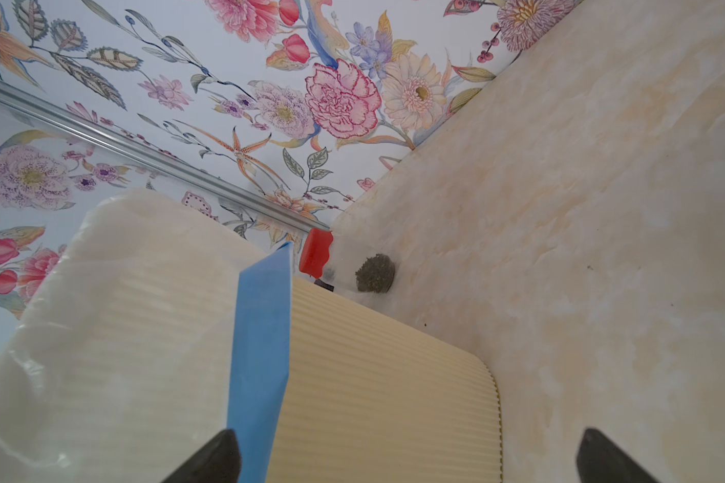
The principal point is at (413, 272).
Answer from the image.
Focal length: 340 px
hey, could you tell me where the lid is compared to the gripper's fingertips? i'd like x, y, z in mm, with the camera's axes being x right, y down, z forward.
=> (-134, -53, 396)
